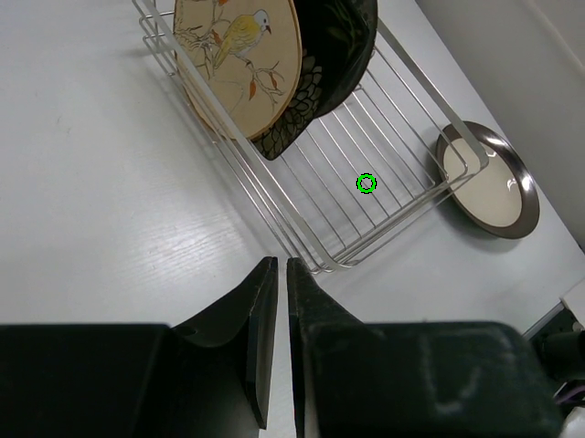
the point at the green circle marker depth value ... 52.4 centimeters.
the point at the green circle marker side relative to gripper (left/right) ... Right.
